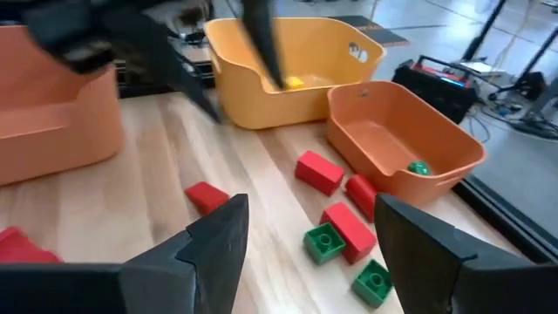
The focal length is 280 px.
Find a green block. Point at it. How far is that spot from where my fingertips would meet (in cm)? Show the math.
Where the fingertips would meet: pixel (311, 206), depth ≈ 10.9 cm
Green block: pixel (324, 243), depth ≈ 30.1 cm
Ahead = object depth - fingertip depth = 30.1 - 10.9 = 19.2 cm
Right of the fingertips ≈ 3.3 cm
Down from the fingertips ≈ 7.3 cm
Distance = sqrt(ahead^2 + right^2 + down^2) = sqrt(19.2^2 + 3.3^2 + 7.3^2) = 20.8 cm
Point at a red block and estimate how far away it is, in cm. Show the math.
Pixel: (316, 171)
Edges: (298, 161), (339, 184)
Apparent size = sqrt((339 - 298)^2 + (184 - 161)^2) = 47 px
Physical size ≈ 6.2 cm
Distance from the camera = focal length * physical size / apparent size = 280 * 6.2 / 47 = 36.9 cm
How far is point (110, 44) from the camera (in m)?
0.159
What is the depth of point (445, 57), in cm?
305.8
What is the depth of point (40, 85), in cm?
42.6
